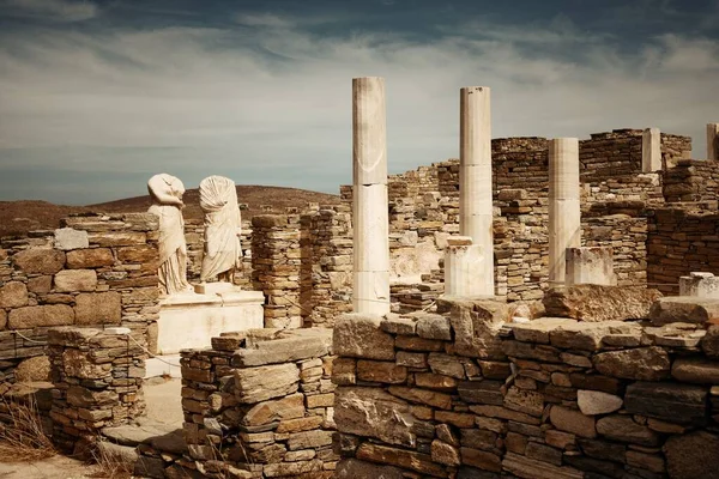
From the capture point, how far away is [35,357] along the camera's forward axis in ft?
33.2

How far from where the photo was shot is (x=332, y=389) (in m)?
7.20

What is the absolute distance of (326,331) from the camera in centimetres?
770

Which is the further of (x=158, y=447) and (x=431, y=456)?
(x=158, y=447)

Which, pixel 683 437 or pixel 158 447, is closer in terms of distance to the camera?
pixel 683 437

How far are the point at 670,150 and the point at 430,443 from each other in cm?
2150

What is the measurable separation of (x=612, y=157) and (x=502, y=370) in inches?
812

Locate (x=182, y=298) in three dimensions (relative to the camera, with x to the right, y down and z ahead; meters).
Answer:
(-2.85, 0.96, 12.59)

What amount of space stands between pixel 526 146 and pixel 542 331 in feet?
72.1

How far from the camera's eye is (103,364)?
28.0 feet

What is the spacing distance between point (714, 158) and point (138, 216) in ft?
65.5

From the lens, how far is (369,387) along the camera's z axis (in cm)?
570

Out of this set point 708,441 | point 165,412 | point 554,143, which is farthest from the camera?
point 554,143

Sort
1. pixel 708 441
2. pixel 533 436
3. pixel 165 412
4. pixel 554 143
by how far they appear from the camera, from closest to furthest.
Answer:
pixel 708 441 < pixel 533 436 < pixel 165 412 < pixel 554 143

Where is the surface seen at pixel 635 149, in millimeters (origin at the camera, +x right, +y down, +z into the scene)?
(8284, -2713, 23406)

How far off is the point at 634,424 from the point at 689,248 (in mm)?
13317

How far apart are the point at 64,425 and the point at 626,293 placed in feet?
21.7

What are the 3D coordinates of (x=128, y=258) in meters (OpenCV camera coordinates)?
(-3.22, 0.26, 10.89)

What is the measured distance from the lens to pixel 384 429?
557cm

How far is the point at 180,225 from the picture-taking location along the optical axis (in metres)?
12.7

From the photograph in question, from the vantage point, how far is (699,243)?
1619cm

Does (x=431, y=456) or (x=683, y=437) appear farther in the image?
(x=431, y=456)

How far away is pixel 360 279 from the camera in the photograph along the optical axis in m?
10.3
